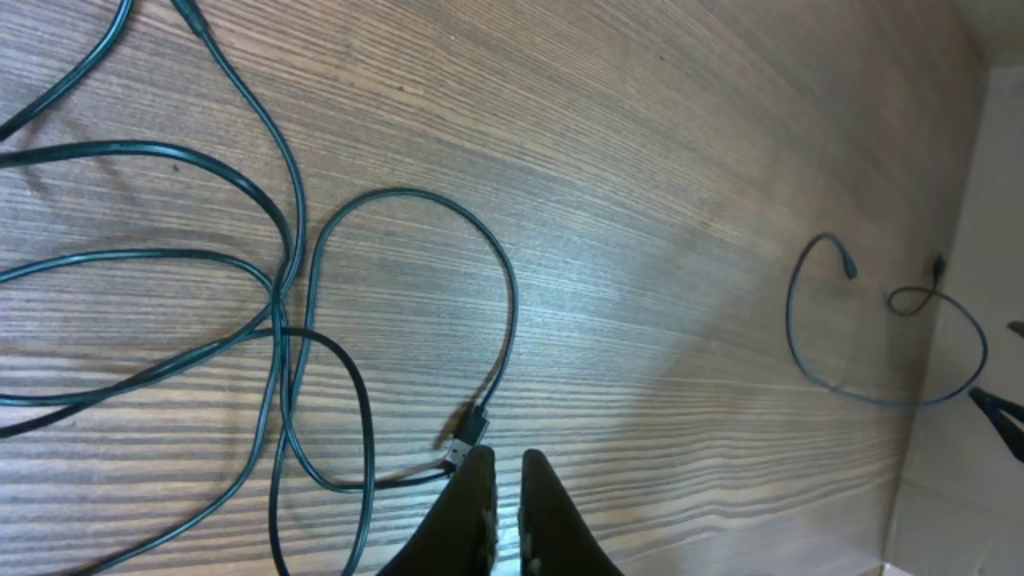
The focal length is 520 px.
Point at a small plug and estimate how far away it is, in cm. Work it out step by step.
Position in the image: (474, 424)
Edges: (452, 464), (484, 408)
Apparent size = sqrt((484 - 452)^2 + (464 - 408)^2) = 64 px
Real size: about 3.5 cm
Depth = focal length * real size / apparent size = 520 * 3.5 / 64 = 28.4 cm
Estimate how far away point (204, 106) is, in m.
0.20
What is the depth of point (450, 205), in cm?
26.9
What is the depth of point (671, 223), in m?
0.38
